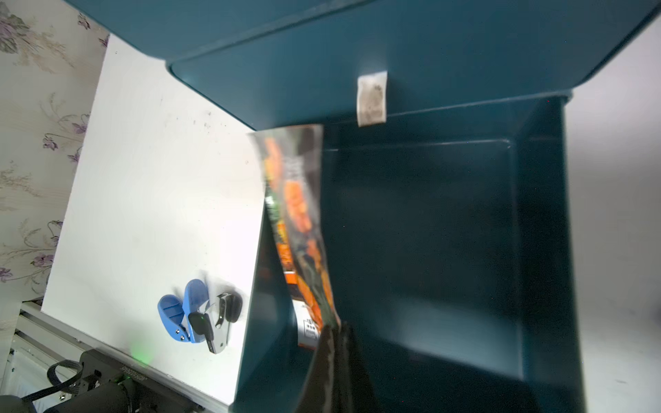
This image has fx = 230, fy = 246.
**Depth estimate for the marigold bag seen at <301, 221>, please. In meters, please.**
About 0.104 m.

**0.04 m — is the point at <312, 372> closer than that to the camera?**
Nope.

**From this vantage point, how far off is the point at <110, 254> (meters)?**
The point at <110, 254> sits about 0.339 m away.

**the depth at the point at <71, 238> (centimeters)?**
38.0 cm or so.

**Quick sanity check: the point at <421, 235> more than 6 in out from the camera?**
Yep.

